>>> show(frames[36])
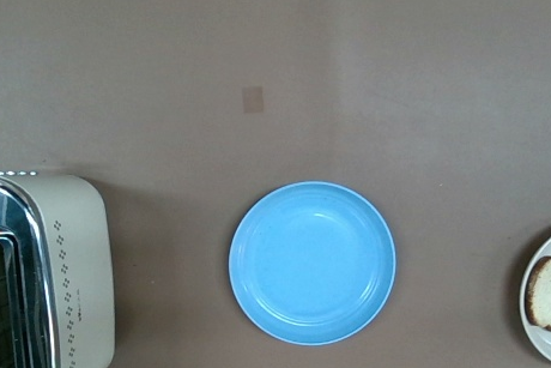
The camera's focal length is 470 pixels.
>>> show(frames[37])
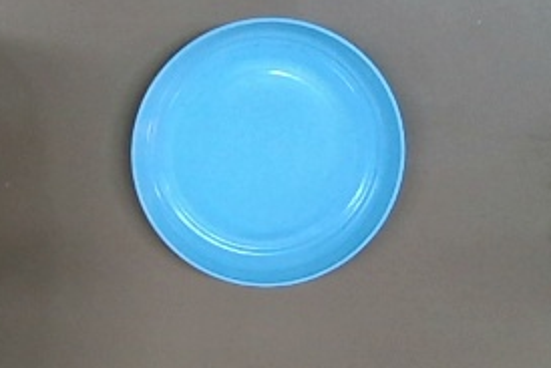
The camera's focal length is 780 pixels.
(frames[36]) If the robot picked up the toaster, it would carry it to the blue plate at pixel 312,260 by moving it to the right in the frame.
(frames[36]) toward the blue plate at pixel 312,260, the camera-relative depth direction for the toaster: farther
